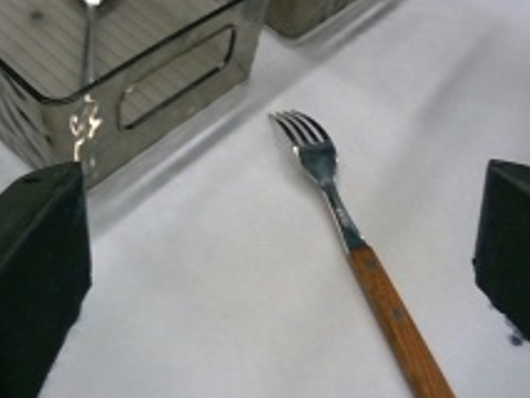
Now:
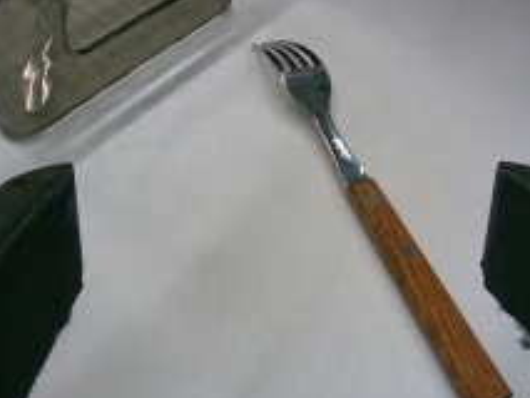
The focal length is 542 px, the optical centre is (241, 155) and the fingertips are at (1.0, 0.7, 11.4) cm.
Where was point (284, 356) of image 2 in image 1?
out of view
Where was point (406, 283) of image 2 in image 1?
[395, 341]
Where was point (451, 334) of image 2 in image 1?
[431, 386]
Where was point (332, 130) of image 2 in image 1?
[336, 200]
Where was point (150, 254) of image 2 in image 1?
[182, 307]
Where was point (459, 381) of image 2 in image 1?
out of view
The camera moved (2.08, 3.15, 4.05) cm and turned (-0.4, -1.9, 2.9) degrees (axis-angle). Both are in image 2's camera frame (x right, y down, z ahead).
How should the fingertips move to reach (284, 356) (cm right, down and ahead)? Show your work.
Same point in image 1: out of view, so can't triangulate
Depth ≈ 19.5 cm
Right of the camera = (x − centre x) × depth ÷ focal length = (284 − 241) × 19.5 ÷ 542 = 1.5 cm
Down from the camera = (y − centre y) × depth ÷ focal length = (356 − 155) × 19.5 ÷ 542 = 7.2 cm
From the fingertips = (right, down, depth) − fingertips = (1.5, 7.2, 19.5) − (1.0, 0.7, 11.4) = (0.5, 6.5, 8.1) cm
Would closing now pinch that exact spot? no
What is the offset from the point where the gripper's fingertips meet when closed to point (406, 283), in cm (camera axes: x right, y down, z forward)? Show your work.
Same point in image 1: (395, 341)
Lens distortion: small
Without the rotation = (395, 341) rotated by (0.4, 1.9, -2.9) degrees = (423, 330)
Shift in y = 330 − 283 = 47 px
Pixels from centre = 330 − 155 = 175 px
Depth = (focal length × move down − pixels from centre × move ahead) ÷ shift = (542 × 3.15 − 175 × 4.05) ÷ 47 = (1707.3 − 708.75) ÷ 47 = 998.55 ÷ 47 = 21.2 cm
Right of the camera = (x − centre x) × depth ÷ focal length = (406 − 241) × 21.2 ÷ 542 = 6.5 cm
Down from the camera = (y − centre y) × depth ÷ focal length = (283 − 155) × 21.2 ÷ 542 = 5.0 cm
From the fingertips = (right, down, depth) − fingertips = (6.5, 5.0, 21.2) − (1.0, 0.7, 11.4) = (5.5, 4.3, 9.8) cm
Would closing now pinch that exact spot? no
